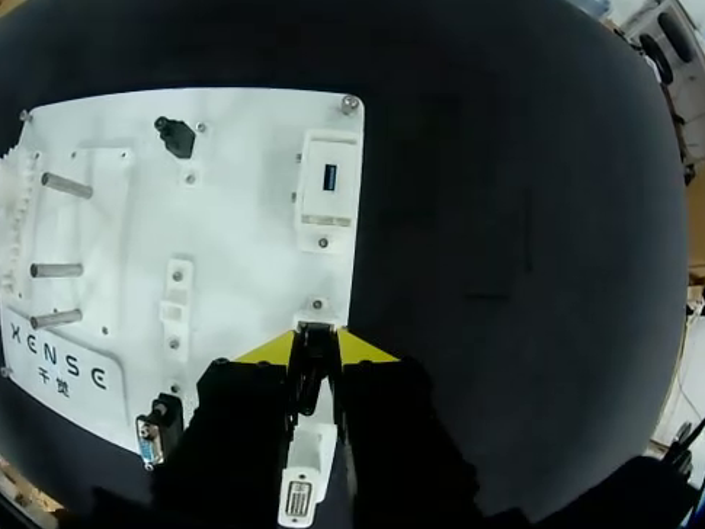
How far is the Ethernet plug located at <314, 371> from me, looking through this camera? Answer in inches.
Approximately 4.1 inches
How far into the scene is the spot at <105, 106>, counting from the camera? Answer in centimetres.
Approximately 14.0 centimetres
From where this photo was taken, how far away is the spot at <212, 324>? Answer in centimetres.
Approximately 15.3 centimetres
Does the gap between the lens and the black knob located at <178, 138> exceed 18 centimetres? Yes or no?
No
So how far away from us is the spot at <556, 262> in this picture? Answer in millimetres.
Approximately 181 millimetres
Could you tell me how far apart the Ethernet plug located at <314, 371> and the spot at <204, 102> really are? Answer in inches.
Approximately 6.3 inches
